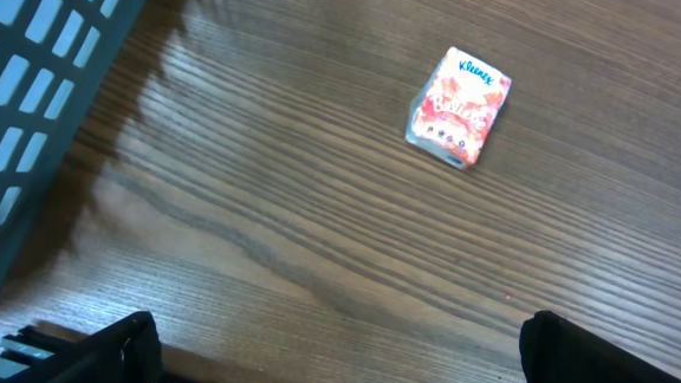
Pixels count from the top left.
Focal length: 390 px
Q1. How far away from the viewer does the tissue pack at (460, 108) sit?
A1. 27.7 cm

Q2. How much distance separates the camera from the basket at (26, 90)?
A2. 20.7 cm

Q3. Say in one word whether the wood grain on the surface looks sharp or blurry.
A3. Sharp

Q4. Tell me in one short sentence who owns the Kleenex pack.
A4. I can't tell who owns it from the photo.

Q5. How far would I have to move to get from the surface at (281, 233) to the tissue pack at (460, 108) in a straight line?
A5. 16.1 cm

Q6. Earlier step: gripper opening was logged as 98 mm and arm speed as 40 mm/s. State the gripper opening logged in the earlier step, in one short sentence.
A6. The gripper opening was logged as 98 mm.

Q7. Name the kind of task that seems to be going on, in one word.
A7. Tidying

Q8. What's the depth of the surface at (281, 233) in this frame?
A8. 29.4 cm

